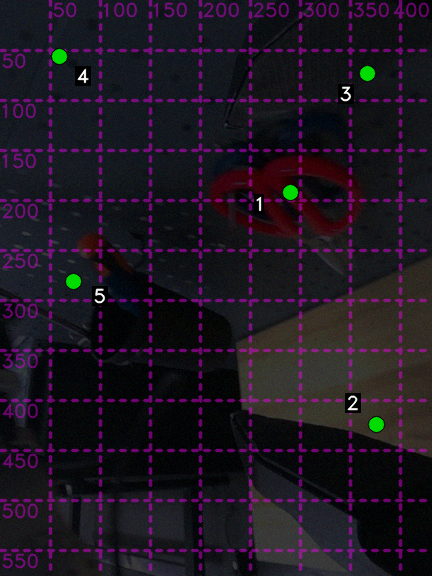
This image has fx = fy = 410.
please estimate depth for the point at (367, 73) Approx. 8.5 cm.
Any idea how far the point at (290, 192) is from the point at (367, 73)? Approx. 15.3 cm.
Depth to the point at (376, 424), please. Approx. 42.5 cm.
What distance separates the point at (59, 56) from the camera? Approx. 20.7 cm.
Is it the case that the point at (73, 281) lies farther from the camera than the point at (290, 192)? Yes.
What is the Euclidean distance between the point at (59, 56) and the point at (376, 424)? Approx. 41.8 cm.
